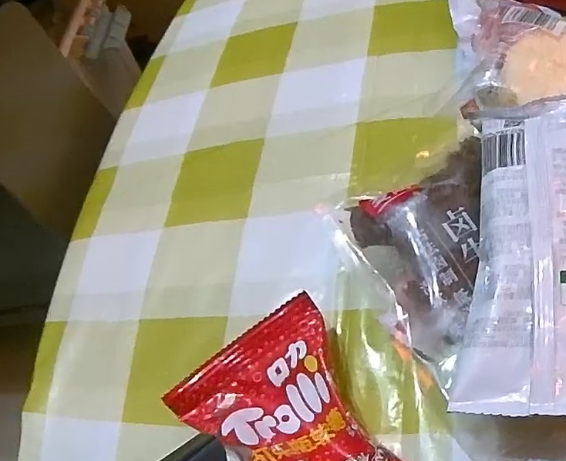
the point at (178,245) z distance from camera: 0.32 m
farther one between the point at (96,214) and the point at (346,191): The point at (96,214)
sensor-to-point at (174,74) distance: 0.41 m
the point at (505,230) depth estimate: 0.19 m
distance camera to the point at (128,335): 0.30 m
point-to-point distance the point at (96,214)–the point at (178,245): 0.08 m
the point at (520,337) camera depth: 0.17 m
